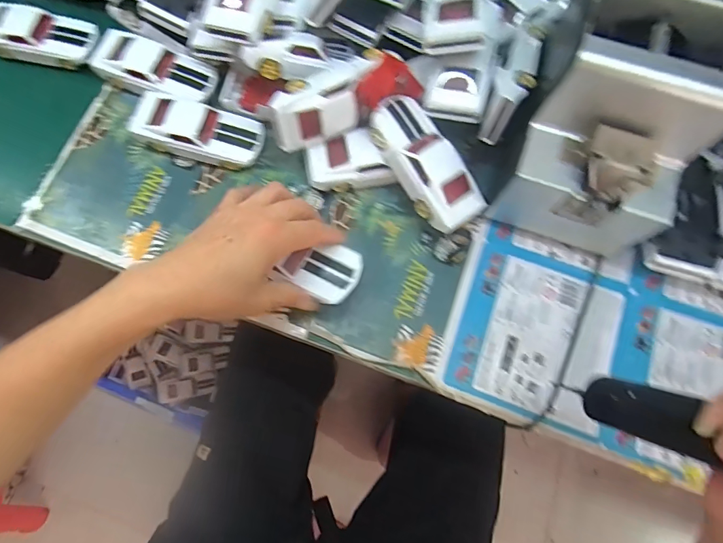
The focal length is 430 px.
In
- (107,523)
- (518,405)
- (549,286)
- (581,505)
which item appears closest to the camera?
(518,405)

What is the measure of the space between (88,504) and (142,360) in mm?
358

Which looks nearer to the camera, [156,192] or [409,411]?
[156,192]

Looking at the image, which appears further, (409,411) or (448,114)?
(409,411)

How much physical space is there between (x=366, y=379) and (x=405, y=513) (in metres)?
0.531

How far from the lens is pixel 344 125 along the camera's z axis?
0.410m

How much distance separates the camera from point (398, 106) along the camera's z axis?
1.339 feet

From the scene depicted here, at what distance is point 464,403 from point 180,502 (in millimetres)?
364

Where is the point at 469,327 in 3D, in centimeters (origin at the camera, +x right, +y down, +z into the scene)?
(9.6, 5.3, 41.0)

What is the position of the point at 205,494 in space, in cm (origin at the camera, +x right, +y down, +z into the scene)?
(-18.8, 26.5, 48.0)

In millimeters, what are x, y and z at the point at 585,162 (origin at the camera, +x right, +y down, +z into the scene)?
(173, -85, 369)

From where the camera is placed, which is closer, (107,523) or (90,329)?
(90,329)

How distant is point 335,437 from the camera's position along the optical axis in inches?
39.95

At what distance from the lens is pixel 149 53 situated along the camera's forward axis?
423 millimetres

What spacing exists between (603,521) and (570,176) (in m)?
1.000

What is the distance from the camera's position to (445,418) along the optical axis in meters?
0.549

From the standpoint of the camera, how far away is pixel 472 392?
39.0 centimetres

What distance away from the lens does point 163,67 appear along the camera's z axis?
43.0 cm

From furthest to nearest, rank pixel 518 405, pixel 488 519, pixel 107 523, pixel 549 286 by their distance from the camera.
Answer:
pixel 107 523
pixel 488 519
pixel 549 286
pixel 518 405

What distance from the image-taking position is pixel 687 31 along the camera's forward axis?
1.260 ft

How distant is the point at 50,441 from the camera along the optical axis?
3.093ft

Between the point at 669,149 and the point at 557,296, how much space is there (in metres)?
0.145

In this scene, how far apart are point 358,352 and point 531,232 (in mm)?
212
